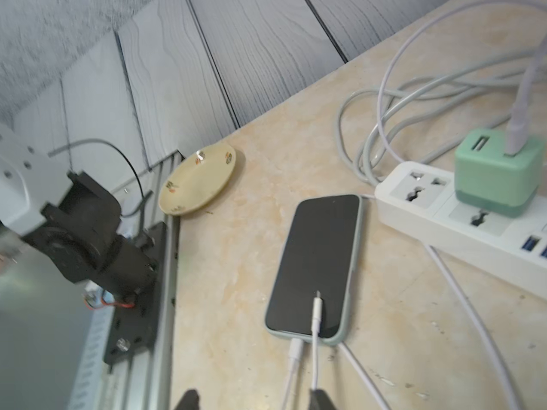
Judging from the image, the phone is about 13.7 cm long.
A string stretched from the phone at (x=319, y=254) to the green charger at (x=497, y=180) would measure 13.7 cm.
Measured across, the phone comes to 7.1 cm.
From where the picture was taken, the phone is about 26.8 cm away.
